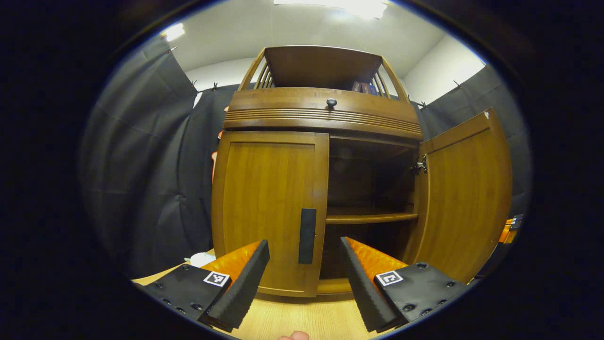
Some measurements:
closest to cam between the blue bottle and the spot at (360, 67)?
Not in this picture.

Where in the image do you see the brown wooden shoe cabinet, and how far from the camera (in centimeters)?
(325, 115), 35 centimeters

